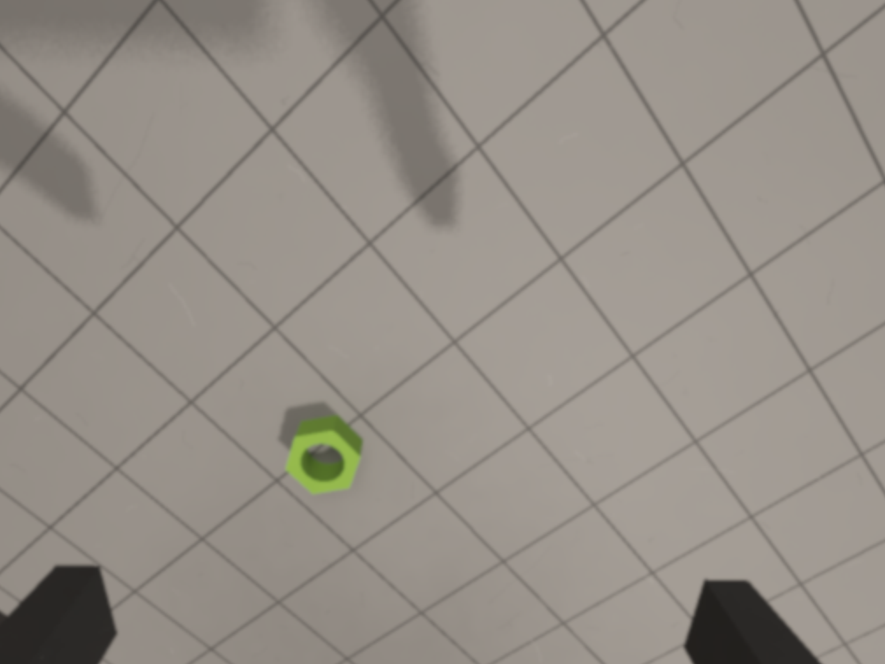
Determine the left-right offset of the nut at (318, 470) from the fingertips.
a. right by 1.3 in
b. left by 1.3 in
b
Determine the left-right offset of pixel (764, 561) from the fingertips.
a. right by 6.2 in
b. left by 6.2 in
a
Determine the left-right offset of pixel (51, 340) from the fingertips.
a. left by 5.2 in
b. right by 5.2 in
a
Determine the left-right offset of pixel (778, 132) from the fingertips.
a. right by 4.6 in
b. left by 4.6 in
a
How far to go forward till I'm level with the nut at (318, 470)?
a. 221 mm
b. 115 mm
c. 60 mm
b
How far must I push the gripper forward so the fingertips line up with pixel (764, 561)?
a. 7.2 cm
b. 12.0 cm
b
